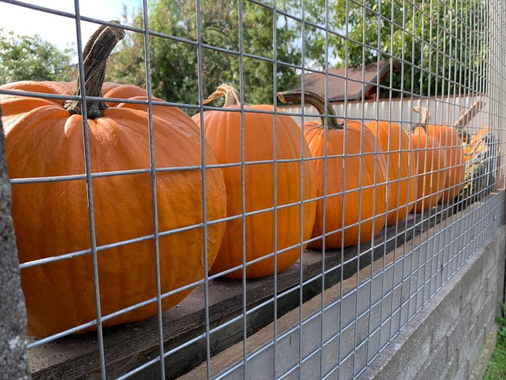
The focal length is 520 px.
What's the distance to the orange pumpkin at (261, 186) from the camera position (centimeters)? Round it.

83

From the camera, how far is the curved dry stem at (95, 69) (centimeters)? Round it.

65

How far back from the lens is the point at (377, 308) (centimeters)? Round it.

96

What is the distance between the camera and the point at (240, 229) (centimeters)? Round it.

81

